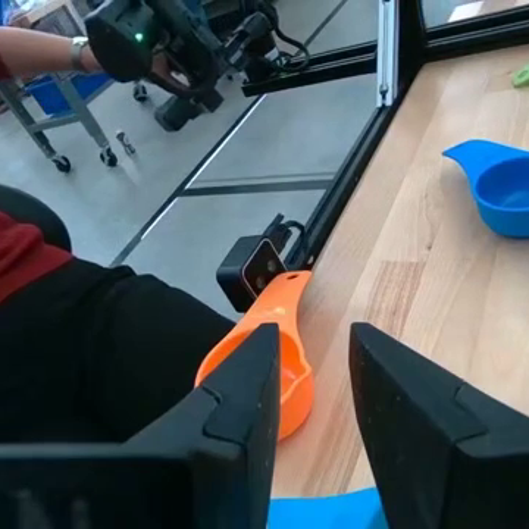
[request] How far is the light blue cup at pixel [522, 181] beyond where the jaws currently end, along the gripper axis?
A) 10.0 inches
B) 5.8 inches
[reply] A
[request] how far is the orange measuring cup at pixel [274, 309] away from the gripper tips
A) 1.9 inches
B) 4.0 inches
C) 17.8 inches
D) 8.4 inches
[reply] D
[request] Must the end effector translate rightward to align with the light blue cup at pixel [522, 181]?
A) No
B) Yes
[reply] B
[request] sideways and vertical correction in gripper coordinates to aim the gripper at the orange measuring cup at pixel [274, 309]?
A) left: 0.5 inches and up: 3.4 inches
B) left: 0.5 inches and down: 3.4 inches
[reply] B
